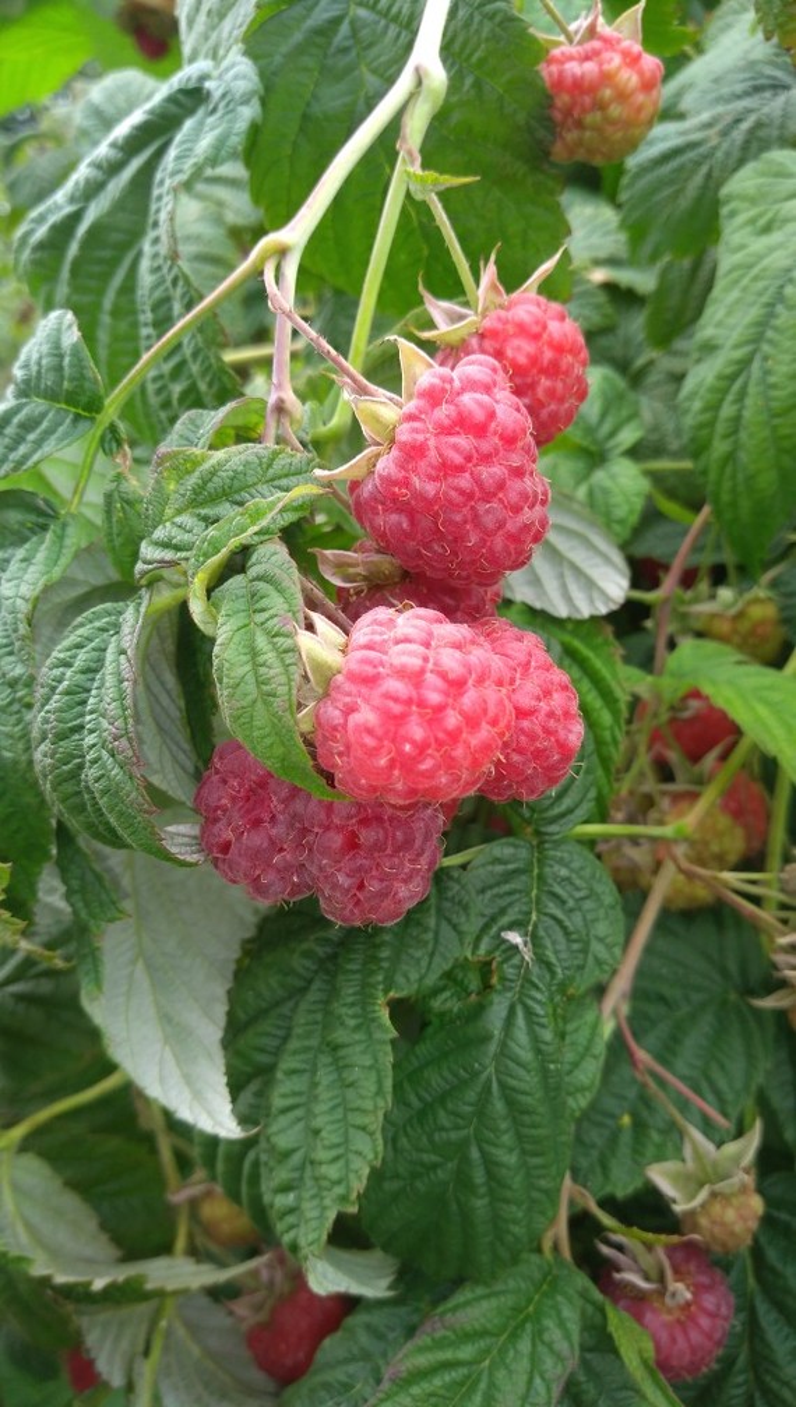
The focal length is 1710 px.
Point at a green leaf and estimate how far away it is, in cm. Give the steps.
Pixel: (138, 237)
Opposite edges: (127, 415), (175, 74)
Size in the image = sqrt((175 - 127)**2 + (415 - 74)**2) = 344 px
True size ~ 5.6 cm
Distance from the camera = focal length * true size / size in the image = 1710 * 5.6 / 344 = 27.8 cm
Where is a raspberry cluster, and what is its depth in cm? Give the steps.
Pixel: (421, 644)
Opposite edges: (327, 913), (534, 298)
Size in the image = sqrt((534 - 327)**2 + (913 - 298)**2) = 649 px
True size ~ 7.9 cm
Distance from the camera = focal length * true size / size in the image = 1710 * 7.9 / 649 = 20.8 cm
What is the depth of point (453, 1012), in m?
0.256
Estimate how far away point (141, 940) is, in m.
0.263
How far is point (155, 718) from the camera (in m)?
0.231
